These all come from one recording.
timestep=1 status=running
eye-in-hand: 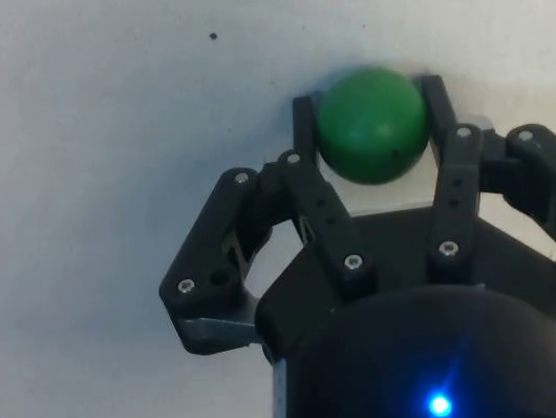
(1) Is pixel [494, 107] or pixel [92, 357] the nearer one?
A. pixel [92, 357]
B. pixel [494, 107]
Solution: B
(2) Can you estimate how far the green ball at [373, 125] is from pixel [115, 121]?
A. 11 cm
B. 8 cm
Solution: A
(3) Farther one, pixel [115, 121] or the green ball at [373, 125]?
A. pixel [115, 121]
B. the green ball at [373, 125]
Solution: A
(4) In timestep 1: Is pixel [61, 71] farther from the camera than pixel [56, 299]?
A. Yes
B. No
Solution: B
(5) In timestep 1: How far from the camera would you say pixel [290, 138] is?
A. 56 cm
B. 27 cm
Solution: B
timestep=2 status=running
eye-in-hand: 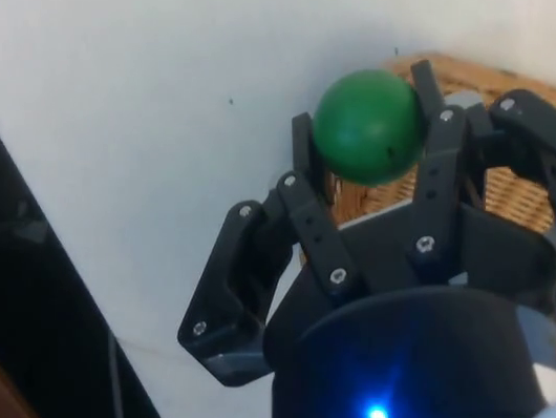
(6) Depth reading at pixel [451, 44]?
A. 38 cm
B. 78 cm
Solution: A
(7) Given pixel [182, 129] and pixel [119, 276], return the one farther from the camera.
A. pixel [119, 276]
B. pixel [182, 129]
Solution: A
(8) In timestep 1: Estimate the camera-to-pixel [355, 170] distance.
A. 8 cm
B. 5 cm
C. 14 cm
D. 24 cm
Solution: D
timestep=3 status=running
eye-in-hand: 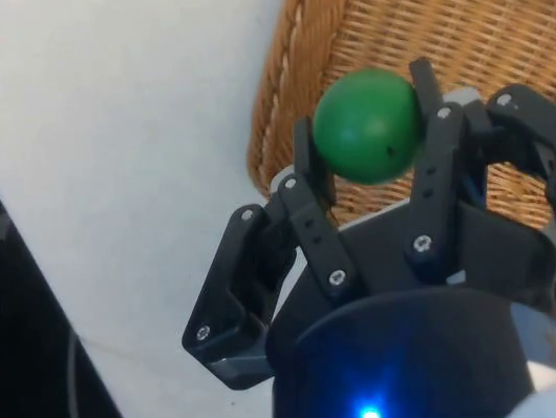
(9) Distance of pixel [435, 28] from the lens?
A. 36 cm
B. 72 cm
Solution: A
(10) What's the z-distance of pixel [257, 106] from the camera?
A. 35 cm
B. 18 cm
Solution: A
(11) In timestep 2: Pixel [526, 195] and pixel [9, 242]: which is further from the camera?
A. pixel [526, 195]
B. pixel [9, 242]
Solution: B
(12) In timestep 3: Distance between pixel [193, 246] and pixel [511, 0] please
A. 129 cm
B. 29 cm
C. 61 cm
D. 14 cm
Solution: B
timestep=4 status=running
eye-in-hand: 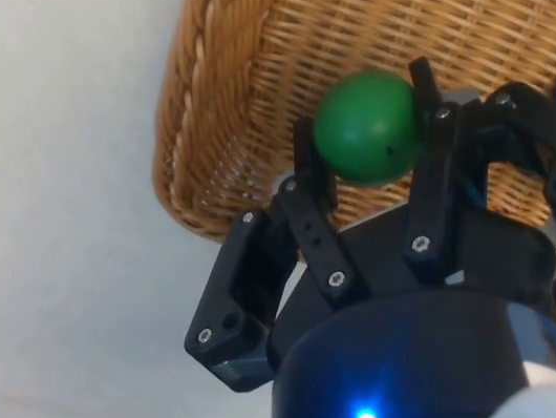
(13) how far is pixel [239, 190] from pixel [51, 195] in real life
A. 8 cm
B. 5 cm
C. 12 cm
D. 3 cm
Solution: C
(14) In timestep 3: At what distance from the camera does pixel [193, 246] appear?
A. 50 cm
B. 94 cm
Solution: A
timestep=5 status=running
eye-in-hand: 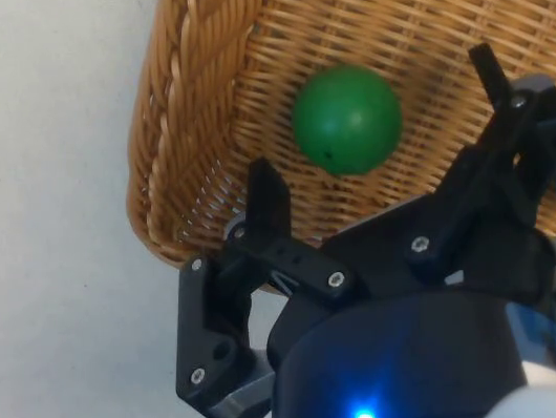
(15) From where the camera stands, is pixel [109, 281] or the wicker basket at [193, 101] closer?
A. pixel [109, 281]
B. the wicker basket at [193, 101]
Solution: B
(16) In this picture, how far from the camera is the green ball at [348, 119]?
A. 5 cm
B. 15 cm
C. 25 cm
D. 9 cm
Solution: C
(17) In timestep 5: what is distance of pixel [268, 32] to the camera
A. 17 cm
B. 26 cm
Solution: B
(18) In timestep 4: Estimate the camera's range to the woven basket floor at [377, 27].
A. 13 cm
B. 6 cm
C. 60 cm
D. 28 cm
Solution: D
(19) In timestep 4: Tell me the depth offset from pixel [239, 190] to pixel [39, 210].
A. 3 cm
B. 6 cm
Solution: B
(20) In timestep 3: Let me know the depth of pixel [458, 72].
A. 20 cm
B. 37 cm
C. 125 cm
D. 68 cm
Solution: B
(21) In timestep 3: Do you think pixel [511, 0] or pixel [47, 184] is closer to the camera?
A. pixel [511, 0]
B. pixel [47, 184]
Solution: A
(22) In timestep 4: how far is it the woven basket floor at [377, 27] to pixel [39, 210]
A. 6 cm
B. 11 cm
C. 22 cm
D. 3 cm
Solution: C
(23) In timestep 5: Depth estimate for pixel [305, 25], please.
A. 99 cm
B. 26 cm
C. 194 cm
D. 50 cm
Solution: B
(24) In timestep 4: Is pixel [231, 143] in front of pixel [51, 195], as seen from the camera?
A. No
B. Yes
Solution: B
